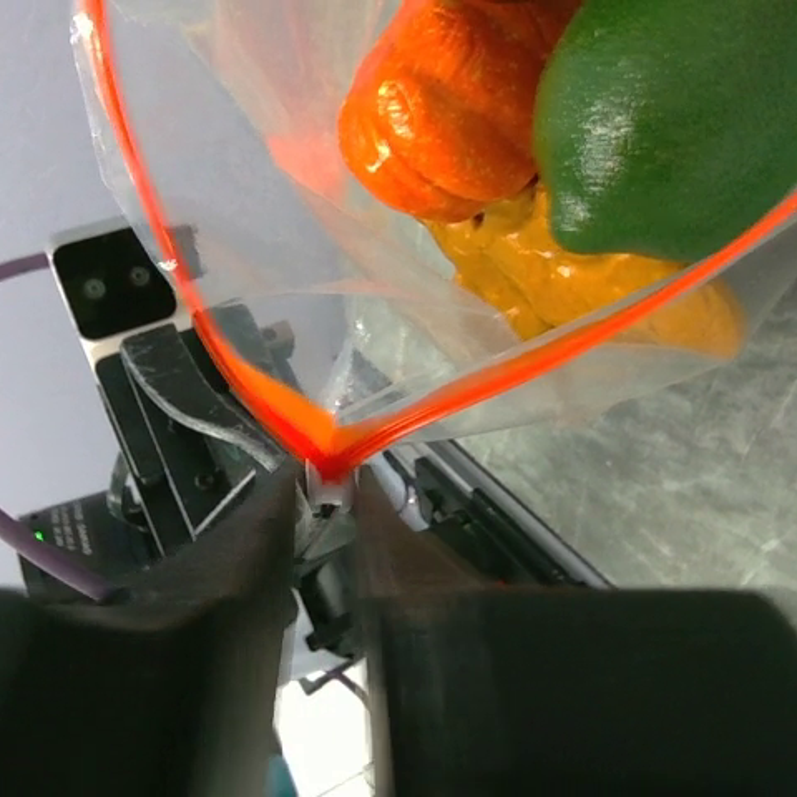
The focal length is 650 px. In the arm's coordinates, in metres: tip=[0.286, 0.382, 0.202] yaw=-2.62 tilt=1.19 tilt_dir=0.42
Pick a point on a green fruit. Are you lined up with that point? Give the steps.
Green fruit: at (684, 112)
Where the gripper would land if lowered vertically: right of the picture
Offset right in the picture ≈ -0.009 m
Offset up in the picture ≈ 0.066 m
Picture right, in the arm's axes = (cos(yaw), sin(yaw)) = (cos(-2.62), sin(-2.62)) = (-0.867, -0.498)
Picture up, in the arm's axes = (-sin(yaw), cos(yaw)) = (0.498, -0.867)
Move = offset right × picture right + offset up × picture up = -0.009 × (-0.867, -0.498) + 0.066 × (0.498, -0.867) = (0.041, -0.053) m
Target = tip + move = (0.286, 0.382) + (0.041, -0.053) = (0.327, 0.329) m
Length of the move = √(0.041² + (-0.053)²) = 0.067 m
Lined up (within 0.02 m)? 0.067 ≥ 0.02, so no
